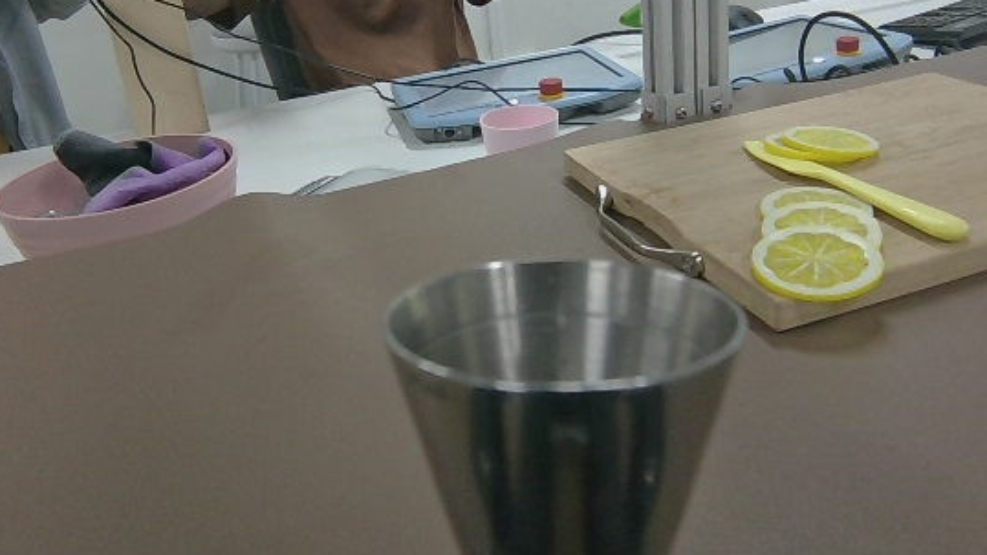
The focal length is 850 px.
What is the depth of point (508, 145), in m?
0.781
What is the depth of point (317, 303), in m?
0.462
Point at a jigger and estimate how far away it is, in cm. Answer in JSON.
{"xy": [552, 427], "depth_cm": 14.8}
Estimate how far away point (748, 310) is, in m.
0.412
